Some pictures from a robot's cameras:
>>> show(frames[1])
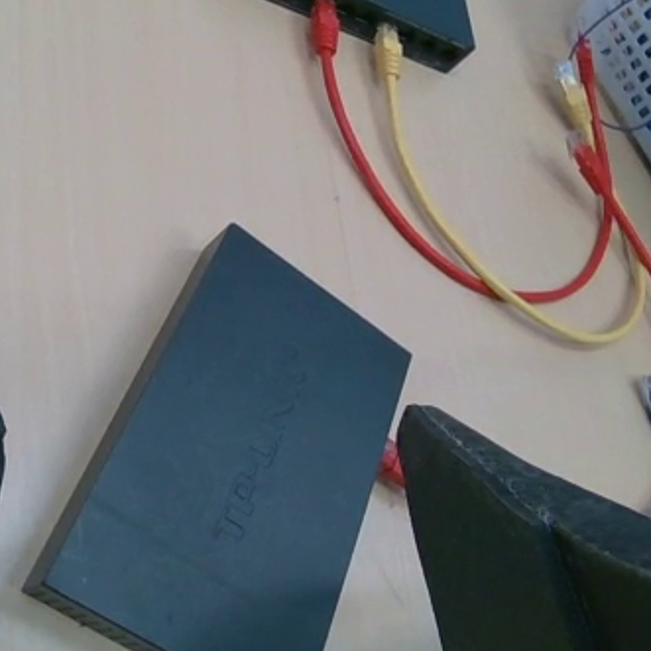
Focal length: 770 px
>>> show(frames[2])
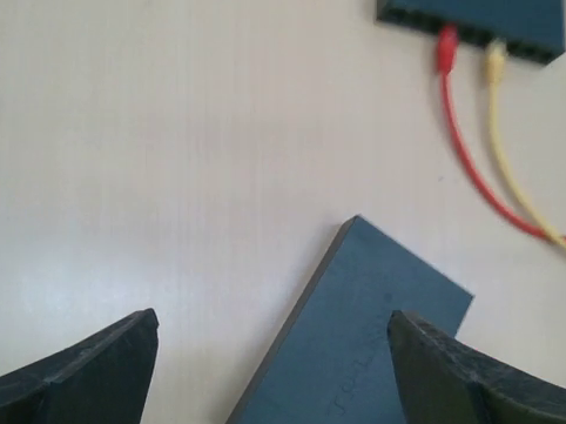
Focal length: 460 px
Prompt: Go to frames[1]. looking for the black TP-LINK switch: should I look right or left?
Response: Left.

